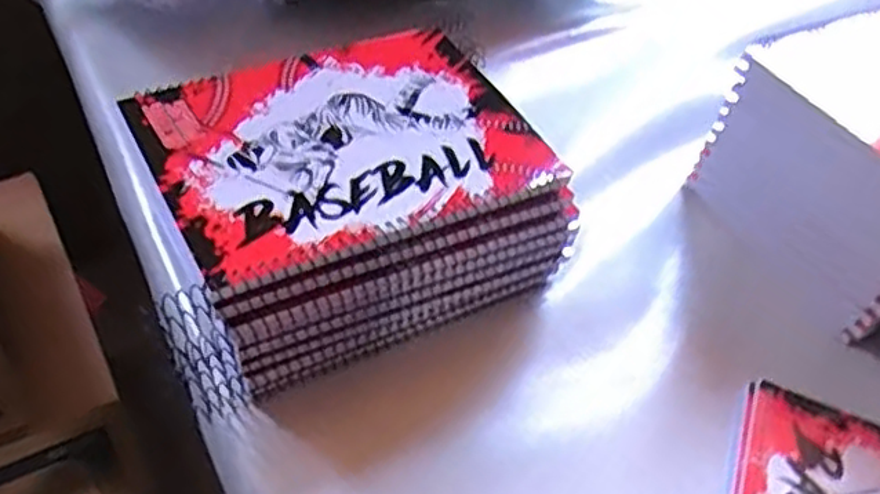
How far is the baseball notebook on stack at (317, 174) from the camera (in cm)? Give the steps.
Endpoints: (163, 197), (497, 90)
Real size ≈ 18.7 cm
Size in pixels = √((497 - 163)² + (197 - 90)²) = 351 px
Focal length ≈ 820 px
Depth = focal length · real size / size in pixels = 820 · 18.7 / 351 = 43.7 cm
